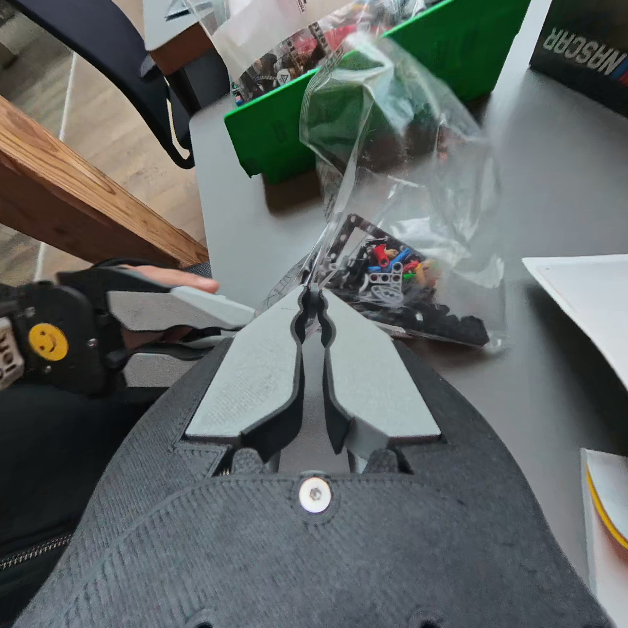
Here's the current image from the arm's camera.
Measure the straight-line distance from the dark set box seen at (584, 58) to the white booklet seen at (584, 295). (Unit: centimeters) 23.8 cm.
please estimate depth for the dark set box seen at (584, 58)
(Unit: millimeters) 237 mm.
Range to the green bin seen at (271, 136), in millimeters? 279 mm.
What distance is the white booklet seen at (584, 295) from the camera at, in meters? 0.171 m.
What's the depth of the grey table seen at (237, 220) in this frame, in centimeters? 34.8 cm.
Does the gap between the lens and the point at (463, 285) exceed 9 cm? Yes.
